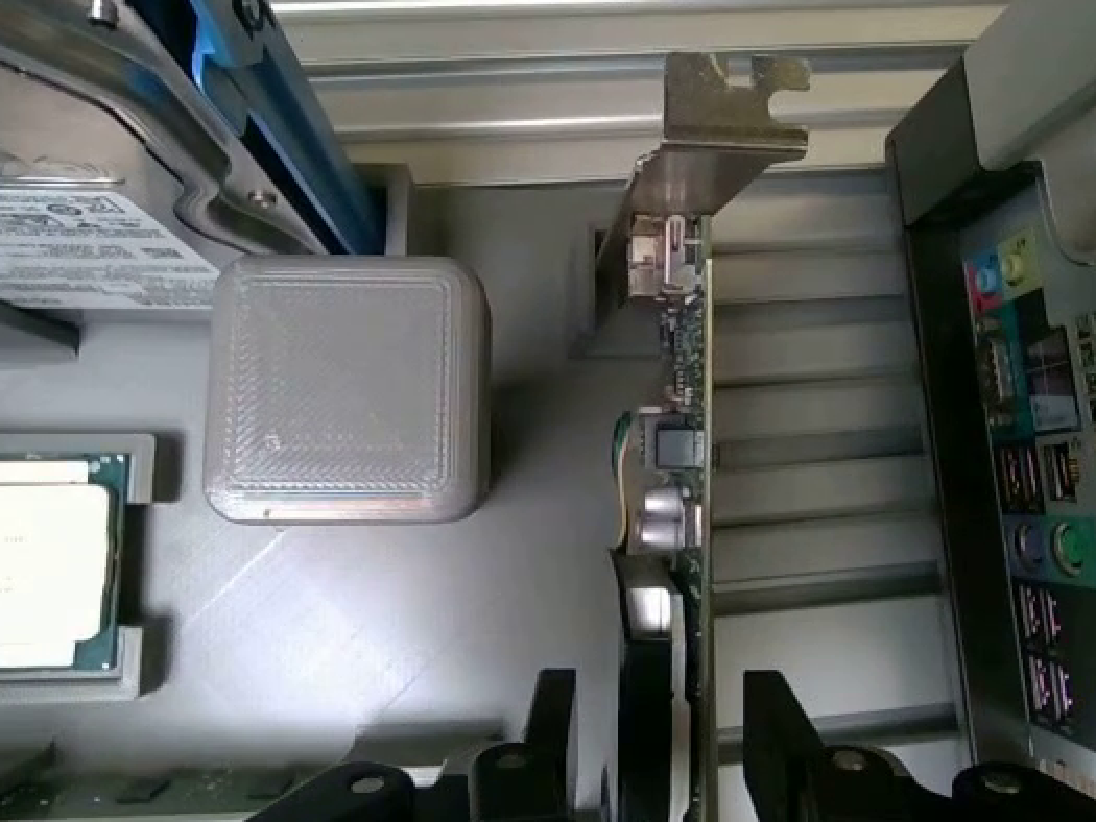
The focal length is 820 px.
- Which one is more in the foreground, the grey block or the hard drive? Tell me briefly.
- The grey block sits closer.
- depth check: the gpu vs the loose processor, which is farther
Tell me briefly.
- The loose processor is the farther one.
- What's the minimum gripper opening that fits around the grey block? Tell me briefly.
- About 29 mm.
